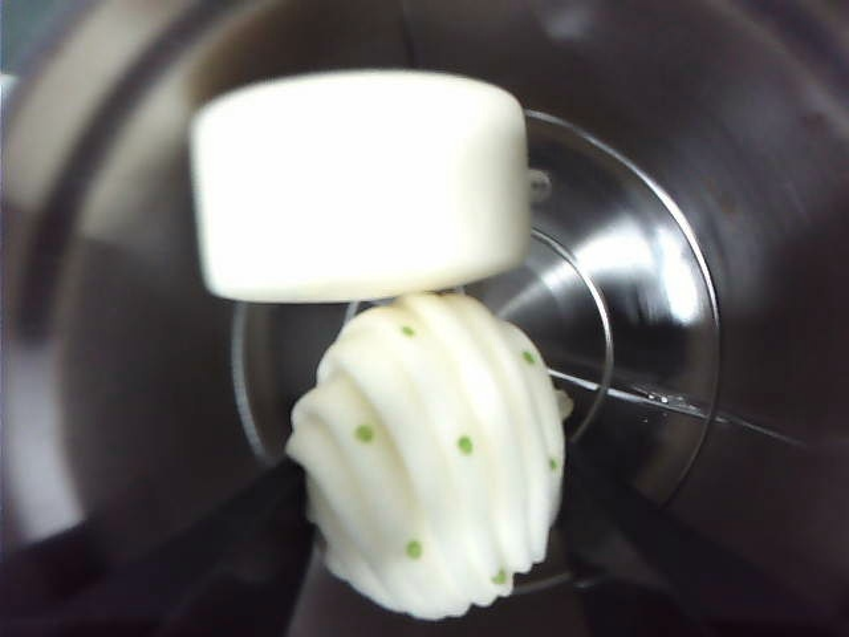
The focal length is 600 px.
Edge to edge, how wide is the smooth bun at (360,179)? Give it in centimeters. 3.6
Need to know how long the smooth bun at (360,179) is before moving on. Give it in centimeters. 6.0
